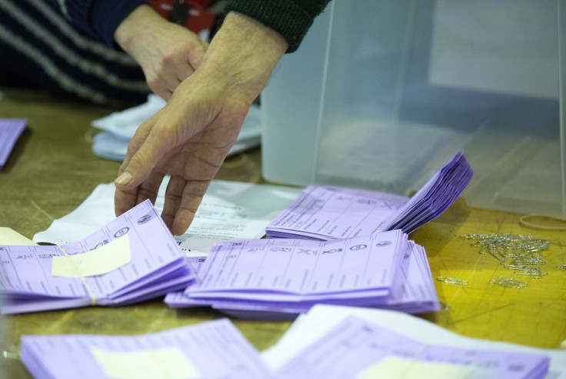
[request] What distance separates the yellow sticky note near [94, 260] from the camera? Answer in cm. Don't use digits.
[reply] seventy-nine centimetres
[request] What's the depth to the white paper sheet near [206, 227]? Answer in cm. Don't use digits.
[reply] ninety-one centimetres
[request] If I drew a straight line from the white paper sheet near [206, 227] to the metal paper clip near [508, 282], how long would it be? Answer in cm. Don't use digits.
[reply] twenty-eight centimetres
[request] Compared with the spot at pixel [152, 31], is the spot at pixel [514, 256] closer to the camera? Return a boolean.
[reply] true
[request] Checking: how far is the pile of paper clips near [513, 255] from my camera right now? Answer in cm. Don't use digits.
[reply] eighty-seven centimetres
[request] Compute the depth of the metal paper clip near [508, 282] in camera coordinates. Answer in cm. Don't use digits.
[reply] eighty-one centimetres
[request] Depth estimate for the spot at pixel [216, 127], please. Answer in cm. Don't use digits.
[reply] eighty-seven centimetres
